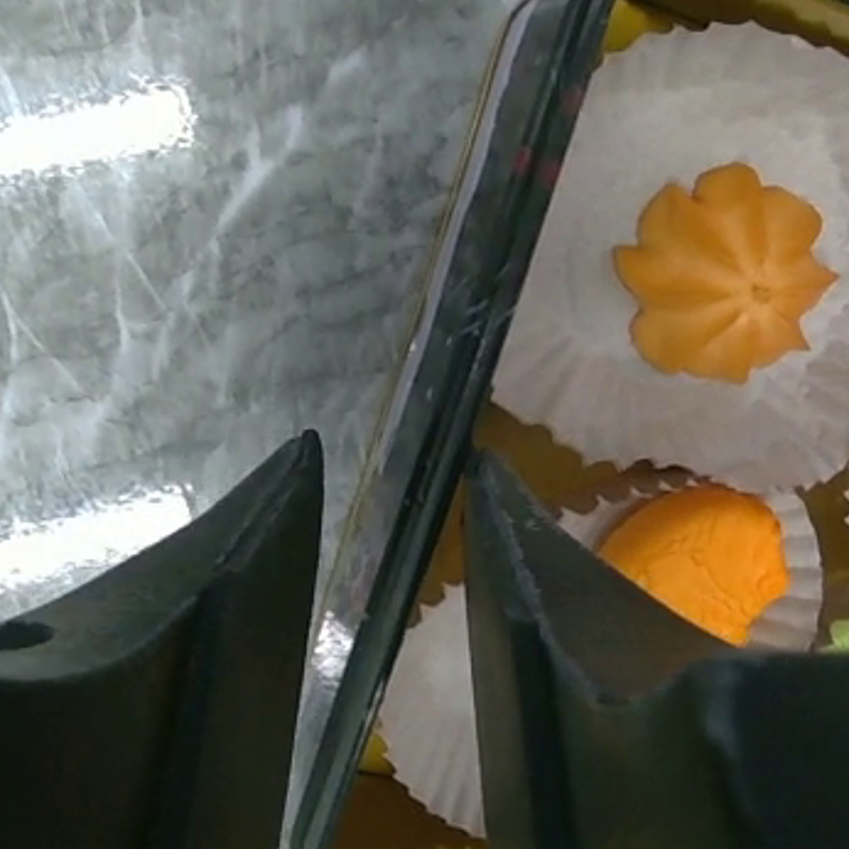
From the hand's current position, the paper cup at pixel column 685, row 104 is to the right.
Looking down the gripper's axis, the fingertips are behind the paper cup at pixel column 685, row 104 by 0.065 m.
